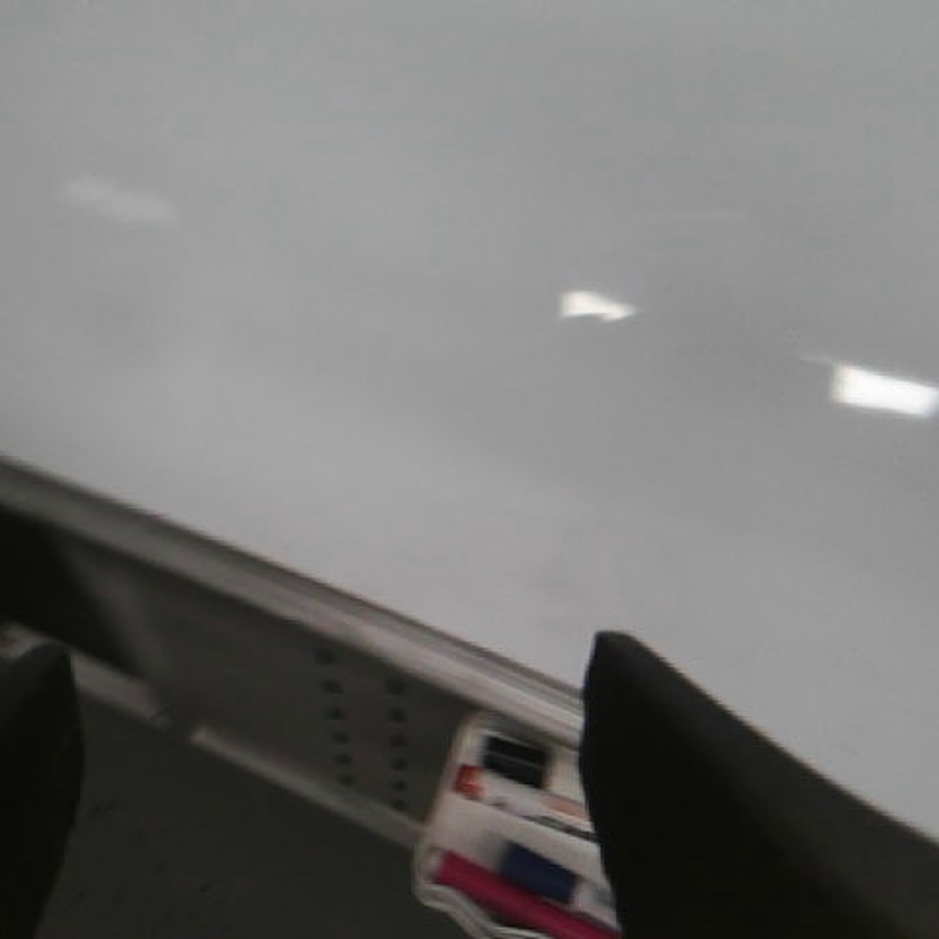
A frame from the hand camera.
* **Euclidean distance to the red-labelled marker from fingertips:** 349mm
